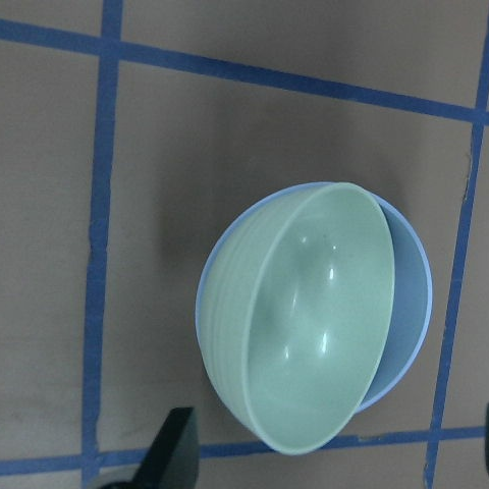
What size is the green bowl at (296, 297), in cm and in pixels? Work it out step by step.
True size ≈ 12.6 cm
Edge pixels: (295, 192), (295, 453)
Size in pixels = 453 − 192 = 261 px
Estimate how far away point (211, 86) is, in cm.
27.3
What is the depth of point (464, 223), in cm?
34.0
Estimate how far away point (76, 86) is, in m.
0.253
